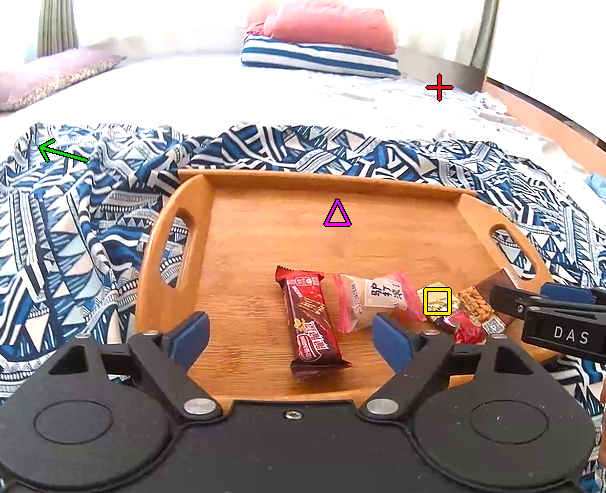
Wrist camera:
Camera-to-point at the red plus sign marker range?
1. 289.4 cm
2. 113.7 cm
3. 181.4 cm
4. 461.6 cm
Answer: 2
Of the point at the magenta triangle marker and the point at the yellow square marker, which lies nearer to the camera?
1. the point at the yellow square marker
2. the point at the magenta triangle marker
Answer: 1
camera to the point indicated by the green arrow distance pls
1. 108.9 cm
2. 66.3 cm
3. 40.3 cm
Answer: 3
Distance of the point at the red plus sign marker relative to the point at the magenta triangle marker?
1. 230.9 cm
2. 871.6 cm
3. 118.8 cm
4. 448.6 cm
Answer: 3
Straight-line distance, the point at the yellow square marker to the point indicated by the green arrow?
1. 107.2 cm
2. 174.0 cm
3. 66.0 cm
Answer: 3
